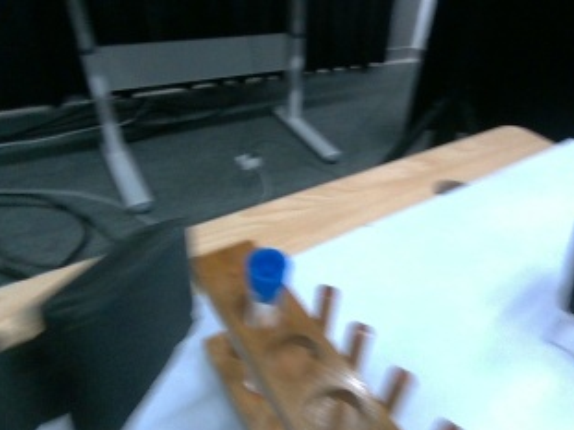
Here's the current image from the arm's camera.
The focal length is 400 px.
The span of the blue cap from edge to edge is 0.5 inches.
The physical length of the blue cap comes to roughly 0.8 inches.
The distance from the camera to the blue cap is 6.3 inches.
